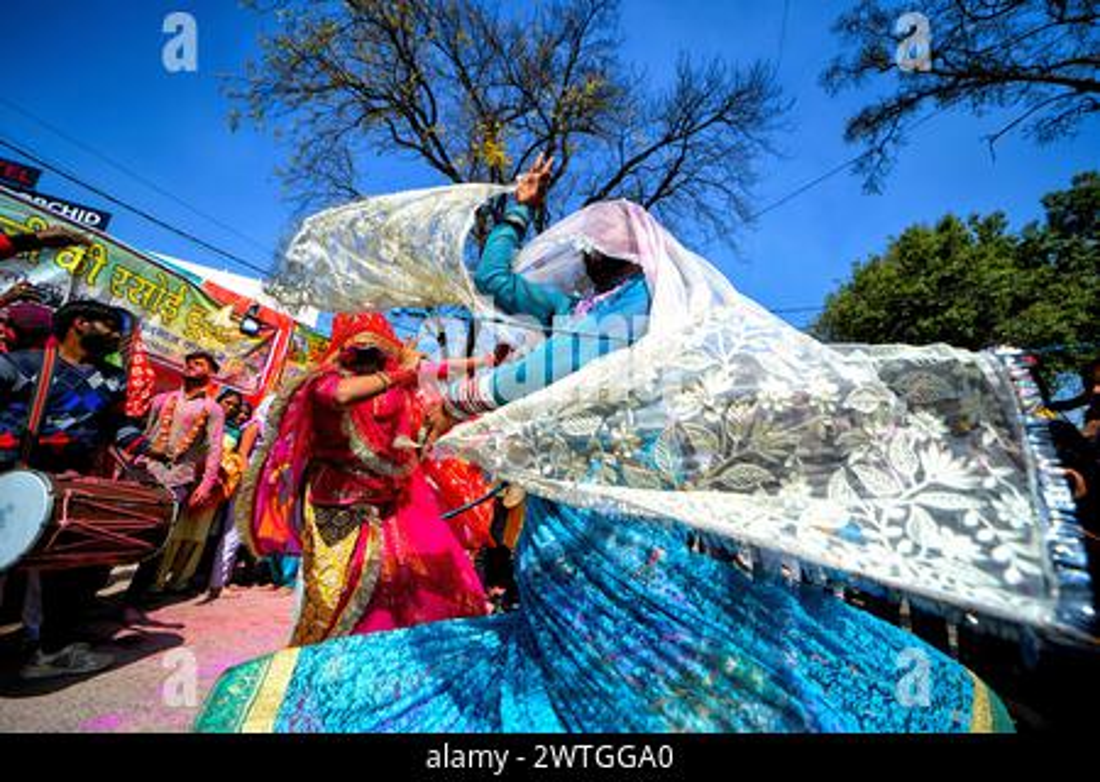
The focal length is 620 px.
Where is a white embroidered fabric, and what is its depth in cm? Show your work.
Position in the image: (729, 414)
Opposite edges: (304, 230), (1045, 546)
Size in pixels = √((1045 − 304)² + (546 − 230)²) = 806 px
Actual size ≈ 187.9 cm
Depth = focal length × actual size / size in pixels = 620 × 187.9 / 806 = 144.5 cm
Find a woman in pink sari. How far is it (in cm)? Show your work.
Position in the image: (358, 494)
Opposite edges: (336, 321), (382, 629)
Size in pixels = √((382 − 336)² + (629 − 321)²) = 311 px
Actual size ≈ 148.8 cm
Depth = focal length × actual size / size in pixels = 620 × 148.8 / 311 = 296.6 cm
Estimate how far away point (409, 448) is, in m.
2.96
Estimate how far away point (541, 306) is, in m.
2.12
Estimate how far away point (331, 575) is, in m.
2.81
